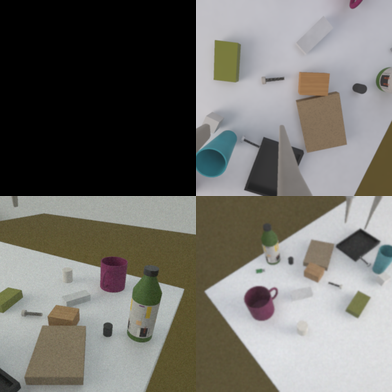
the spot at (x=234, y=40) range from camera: 36 cm
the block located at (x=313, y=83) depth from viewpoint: 36 cm
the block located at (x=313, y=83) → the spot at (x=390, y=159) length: 126 cm
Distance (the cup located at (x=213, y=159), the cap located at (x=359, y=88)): 39 cm
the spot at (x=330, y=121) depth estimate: 40 cm
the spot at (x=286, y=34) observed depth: 37 cm
